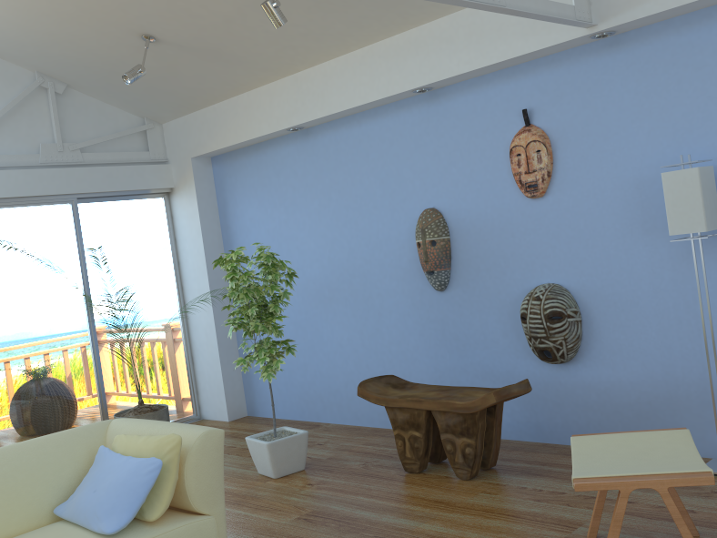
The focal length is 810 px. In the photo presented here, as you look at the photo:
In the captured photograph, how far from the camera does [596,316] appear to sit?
447 cm

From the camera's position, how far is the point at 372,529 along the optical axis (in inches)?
148

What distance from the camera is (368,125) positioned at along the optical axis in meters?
5.46

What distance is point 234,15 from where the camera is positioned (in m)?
4.94

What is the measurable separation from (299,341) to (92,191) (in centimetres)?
201

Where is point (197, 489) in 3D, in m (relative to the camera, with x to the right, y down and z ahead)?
(-0.65, 0.88, 3.24)

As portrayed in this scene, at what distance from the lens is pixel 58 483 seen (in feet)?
11.3

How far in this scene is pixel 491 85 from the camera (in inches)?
187

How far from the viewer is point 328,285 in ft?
19.4

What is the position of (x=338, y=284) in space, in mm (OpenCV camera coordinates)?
(-149, 112, 5856)

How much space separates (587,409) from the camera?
15.0ft

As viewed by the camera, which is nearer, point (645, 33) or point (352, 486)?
point (645, 33)

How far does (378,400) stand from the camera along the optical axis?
461cm

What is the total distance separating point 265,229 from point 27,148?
6.21 ft

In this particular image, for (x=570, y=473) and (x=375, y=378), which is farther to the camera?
(x=375, y=378)

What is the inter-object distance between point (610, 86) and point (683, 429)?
1.89 meters

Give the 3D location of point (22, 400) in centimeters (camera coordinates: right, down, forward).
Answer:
(-245, 96, 583)

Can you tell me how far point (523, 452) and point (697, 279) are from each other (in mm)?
1440

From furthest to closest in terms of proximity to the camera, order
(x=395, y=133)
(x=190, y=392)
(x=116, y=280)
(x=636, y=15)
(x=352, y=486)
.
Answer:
1. (x=190, y=392)
2. (x=116, y=280)
3. (x=395, y=133)
4. (x=352, y=486)
5. (x=636, y=15)

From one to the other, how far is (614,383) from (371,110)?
235cm

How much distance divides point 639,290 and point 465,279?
112 cm

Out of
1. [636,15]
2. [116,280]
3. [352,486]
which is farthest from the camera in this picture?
[116,280]

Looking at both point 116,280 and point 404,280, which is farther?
point 116,280
